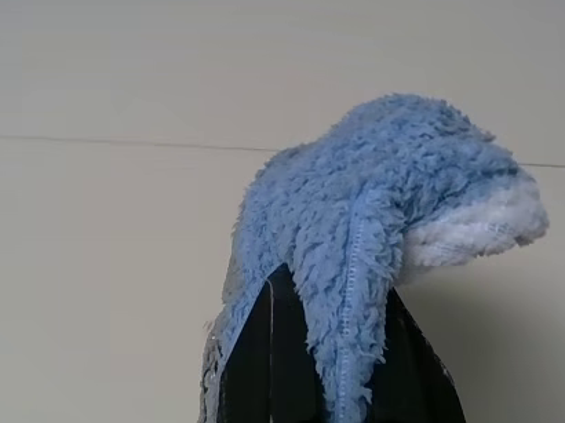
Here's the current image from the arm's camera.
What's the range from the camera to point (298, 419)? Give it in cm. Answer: ~7.9 cm
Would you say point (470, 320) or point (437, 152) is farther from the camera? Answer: point (470, 320)
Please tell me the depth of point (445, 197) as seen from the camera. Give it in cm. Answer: ~10.0 cm
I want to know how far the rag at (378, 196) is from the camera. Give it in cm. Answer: ~9.7 cm
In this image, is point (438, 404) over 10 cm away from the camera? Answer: no
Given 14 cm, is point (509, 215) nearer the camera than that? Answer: yes
